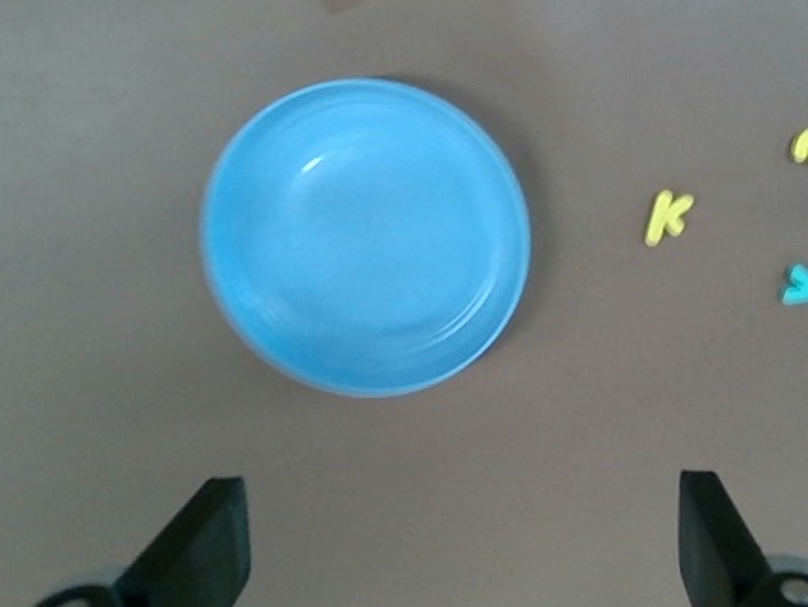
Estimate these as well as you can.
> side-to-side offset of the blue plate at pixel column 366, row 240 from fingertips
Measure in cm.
Roughly 8.3cm left for the blue plate at pixel column 366, row 240.
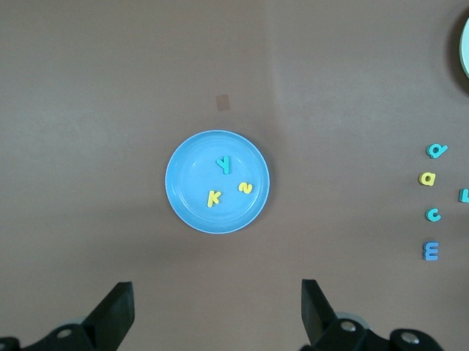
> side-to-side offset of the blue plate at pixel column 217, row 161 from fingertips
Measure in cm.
Roughly 2.8cm left for the blue plate at pixel column 217, row 161.
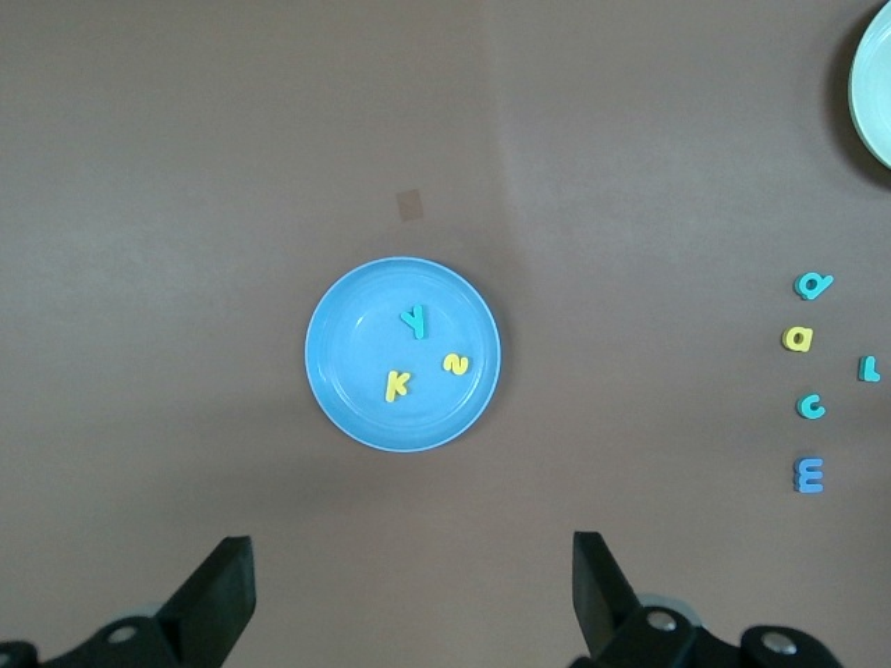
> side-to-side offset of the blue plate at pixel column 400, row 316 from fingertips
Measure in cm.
Roughly 4.2cm left for the blue plate at pixel column 400, row 316.
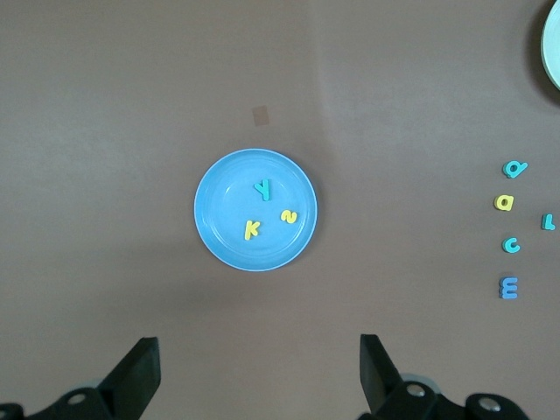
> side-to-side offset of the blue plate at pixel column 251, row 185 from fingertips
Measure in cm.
Roughly 4.2cm left for the blue plate at pixel column 251, row 185.
